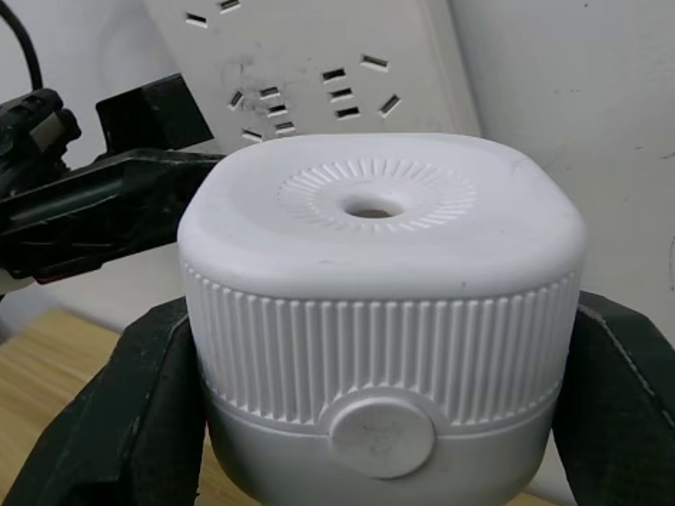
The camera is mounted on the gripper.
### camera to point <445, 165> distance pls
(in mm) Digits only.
97

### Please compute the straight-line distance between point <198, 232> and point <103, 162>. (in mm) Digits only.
107

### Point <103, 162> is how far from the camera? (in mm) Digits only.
163

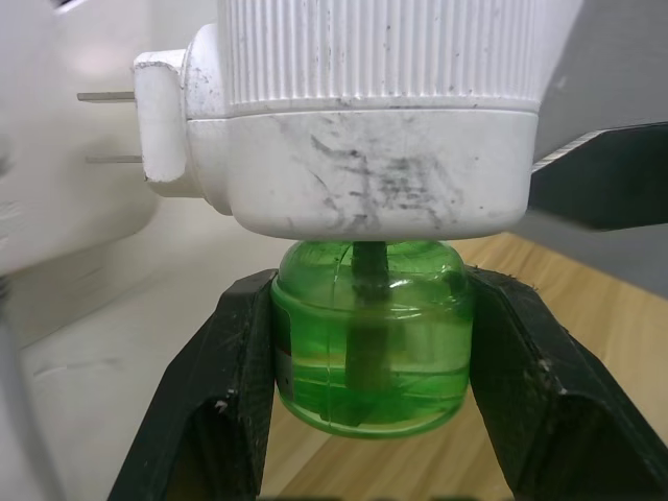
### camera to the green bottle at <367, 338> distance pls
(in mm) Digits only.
70

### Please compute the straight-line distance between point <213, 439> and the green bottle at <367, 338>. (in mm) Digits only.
29

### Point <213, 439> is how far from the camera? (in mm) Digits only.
61

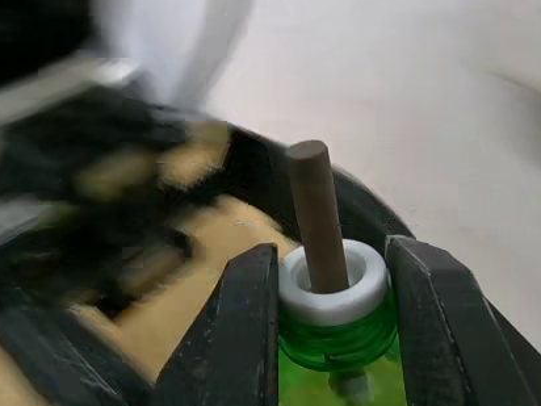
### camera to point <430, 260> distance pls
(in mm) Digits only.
85

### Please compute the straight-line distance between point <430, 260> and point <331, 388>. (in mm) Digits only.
29

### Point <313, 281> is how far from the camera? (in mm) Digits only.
90

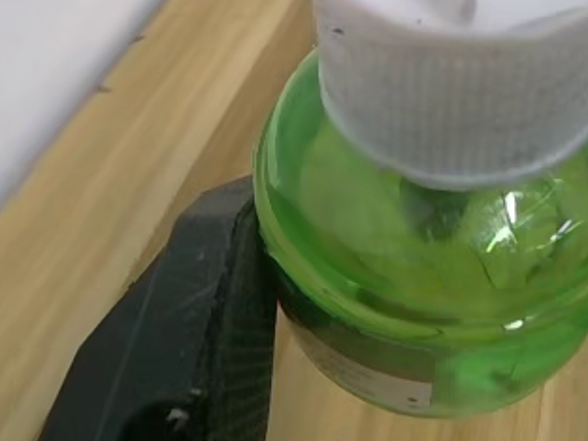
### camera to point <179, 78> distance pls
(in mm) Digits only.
301

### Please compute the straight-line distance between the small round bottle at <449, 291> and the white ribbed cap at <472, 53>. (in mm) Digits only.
24

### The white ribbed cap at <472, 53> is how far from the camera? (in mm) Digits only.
52

